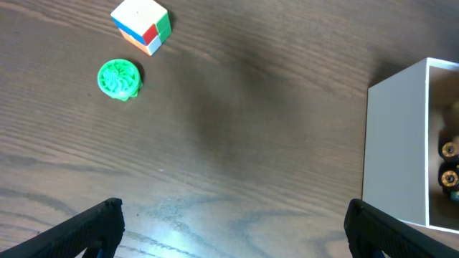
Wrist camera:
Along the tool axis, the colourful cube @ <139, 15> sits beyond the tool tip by 25.3 cm.
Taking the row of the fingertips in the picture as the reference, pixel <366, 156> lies above it.
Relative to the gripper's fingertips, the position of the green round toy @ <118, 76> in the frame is higher.
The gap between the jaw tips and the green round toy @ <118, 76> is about 27.0 cm.
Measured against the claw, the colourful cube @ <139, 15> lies left.
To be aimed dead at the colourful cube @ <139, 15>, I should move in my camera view up.
